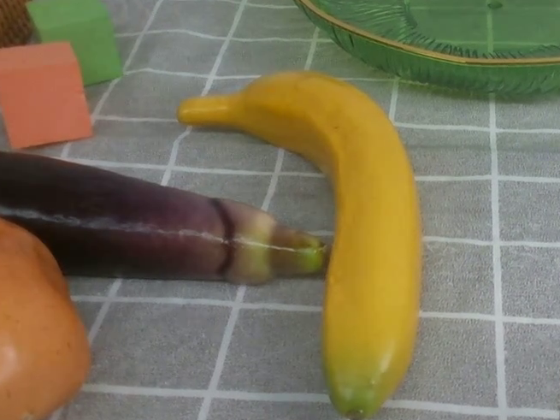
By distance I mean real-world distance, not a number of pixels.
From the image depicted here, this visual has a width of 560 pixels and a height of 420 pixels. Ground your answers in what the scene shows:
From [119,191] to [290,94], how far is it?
0.087 m

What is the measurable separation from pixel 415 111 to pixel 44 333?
8.26 inches

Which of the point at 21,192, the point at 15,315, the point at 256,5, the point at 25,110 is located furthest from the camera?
the point at 256,5

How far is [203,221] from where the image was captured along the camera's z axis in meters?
0.288

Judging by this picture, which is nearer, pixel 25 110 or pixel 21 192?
pixel 21 192

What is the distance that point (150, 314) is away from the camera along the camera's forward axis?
0.296 metres

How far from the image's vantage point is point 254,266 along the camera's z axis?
0.285m

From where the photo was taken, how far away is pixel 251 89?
1.177 ft

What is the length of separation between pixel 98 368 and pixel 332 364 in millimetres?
94

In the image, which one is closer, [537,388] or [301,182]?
[537,388]

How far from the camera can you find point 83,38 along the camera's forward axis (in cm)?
40.5

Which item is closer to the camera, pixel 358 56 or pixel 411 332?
pixel 411 332

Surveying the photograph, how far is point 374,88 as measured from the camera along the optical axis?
392 millimetres

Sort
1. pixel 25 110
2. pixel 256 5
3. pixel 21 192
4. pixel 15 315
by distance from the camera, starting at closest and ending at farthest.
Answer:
pixel 15 315 < pixel 21 192 < pixel 25 110 < pixel 256 5

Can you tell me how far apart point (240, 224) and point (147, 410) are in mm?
72

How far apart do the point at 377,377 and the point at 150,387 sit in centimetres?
8.7

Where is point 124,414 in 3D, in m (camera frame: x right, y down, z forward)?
(-0.051, 0.068, 0.264)

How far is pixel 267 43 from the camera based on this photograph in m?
0.438

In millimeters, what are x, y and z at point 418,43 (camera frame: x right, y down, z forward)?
(75, -91, 418)

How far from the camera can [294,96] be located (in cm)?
33.6

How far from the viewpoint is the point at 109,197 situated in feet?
0.961

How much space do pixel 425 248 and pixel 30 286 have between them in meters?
0.145

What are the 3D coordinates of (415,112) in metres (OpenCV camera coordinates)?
(0.066, -0.048, 0.374)
